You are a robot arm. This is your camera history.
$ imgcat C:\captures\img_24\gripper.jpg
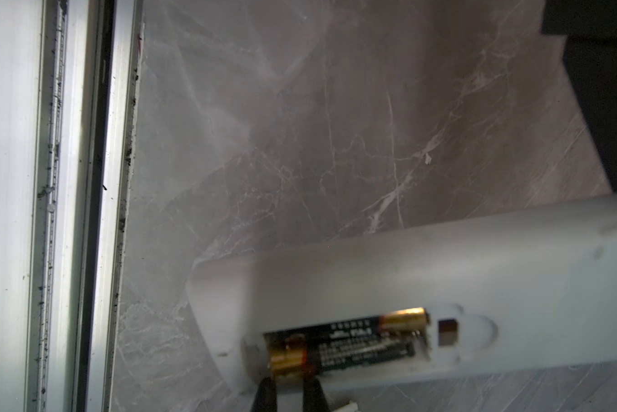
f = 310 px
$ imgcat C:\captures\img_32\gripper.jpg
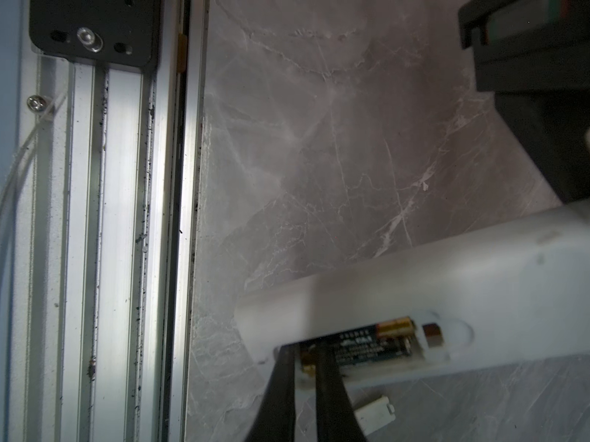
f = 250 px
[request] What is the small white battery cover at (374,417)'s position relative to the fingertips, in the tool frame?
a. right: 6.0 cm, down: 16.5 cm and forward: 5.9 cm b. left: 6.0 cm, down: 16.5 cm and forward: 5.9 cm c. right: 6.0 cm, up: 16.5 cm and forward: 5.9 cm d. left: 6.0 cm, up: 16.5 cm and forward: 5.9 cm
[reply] a
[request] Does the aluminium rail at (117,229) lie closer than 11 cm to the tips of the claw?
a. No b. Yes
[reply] a
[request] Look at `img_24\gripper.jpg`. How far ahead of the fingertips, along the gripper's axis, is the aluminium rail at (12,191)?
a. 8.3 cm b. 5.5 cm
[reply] a
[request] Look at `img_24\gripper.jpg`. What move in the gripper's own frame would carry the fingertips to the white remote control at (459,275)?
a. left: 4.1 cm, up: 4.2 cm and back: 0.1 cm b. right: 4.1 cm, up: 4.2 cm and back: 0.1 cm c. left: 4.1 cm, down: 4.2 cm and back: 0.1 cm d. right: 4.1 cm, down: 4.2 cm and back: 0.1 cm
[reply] b
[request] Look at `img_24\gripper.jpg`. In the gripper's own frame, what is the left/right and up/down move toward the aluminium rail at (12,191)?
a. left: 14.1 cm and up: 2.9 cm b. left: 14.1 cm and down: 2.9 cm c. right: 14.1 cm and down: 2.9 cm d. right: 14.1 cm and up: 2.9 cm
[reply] a
